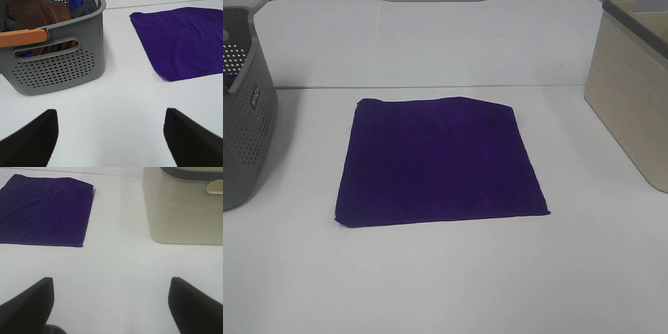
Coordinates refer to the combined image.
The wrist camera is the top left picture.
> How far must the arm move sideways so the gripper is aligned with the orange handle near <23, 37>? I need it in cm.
14.1 centimeters left
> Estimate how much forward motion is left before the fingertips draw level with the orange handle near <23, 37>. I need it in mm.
188 millimeters
